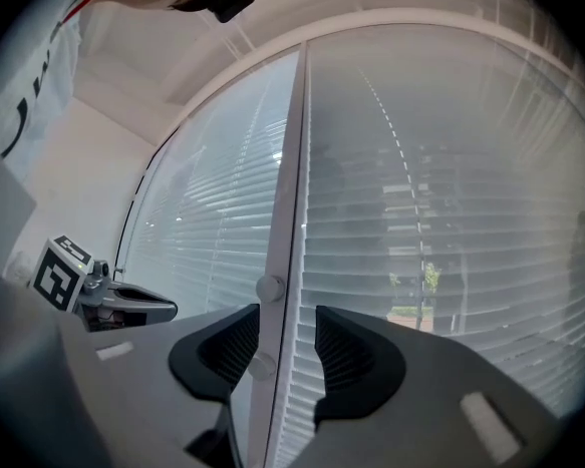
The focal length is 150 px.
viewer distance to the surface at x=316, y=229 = 17.2 centimetres
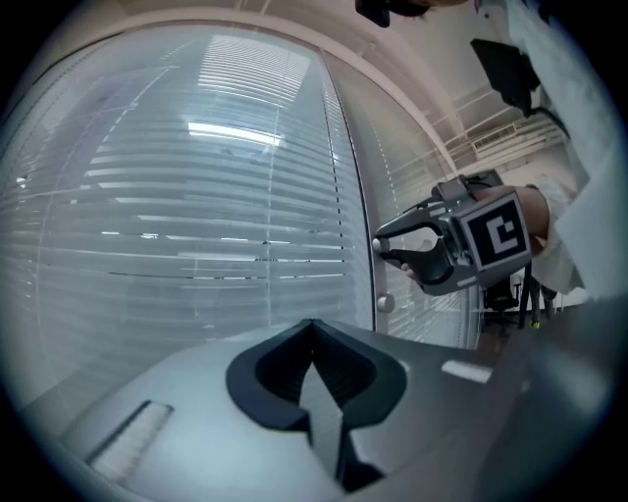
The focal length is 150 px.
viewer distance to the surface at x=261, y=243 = 15.8 centimetres
